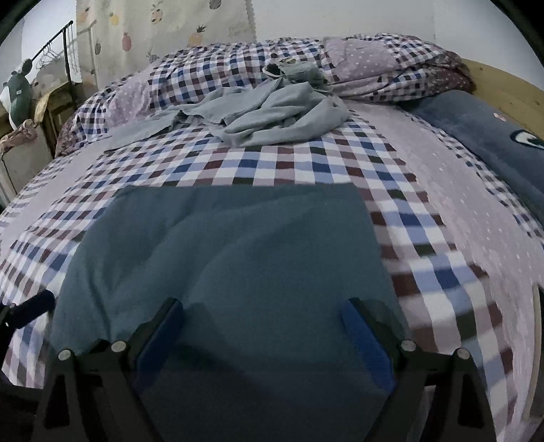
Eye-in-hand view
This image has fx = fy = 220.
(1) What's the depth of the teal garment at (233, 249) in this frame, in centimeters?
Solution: 14.5 cm
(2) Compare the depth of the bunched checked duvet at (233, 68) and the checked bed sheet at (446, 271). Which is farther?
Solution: the bunched checked duvet
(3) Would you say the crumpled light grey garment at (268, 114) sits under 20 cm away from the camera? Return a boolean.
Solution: false
